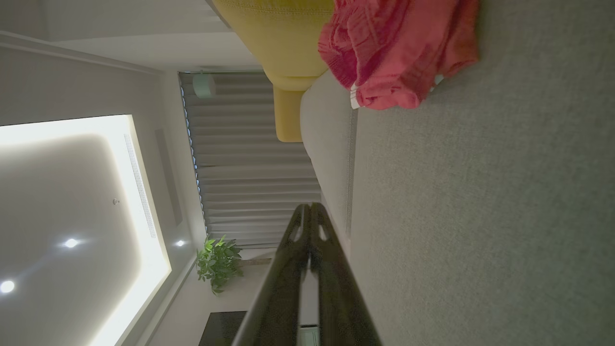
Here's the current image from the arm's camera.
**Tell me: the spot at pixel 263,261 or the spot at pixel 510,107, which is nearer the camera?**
spot at pixel 510,107

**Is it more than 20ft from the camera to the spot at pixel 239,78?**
Nope

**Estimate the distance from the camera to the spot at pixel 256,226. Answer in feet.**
14.0

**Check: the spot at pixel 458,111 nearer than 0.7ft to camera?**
Yep

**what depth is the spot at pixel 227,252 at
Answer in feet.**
11.4

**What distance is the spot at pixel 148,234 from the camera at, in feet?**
10.3

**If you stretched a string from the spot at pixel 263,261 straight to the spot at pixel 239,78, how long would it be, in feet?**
9.2

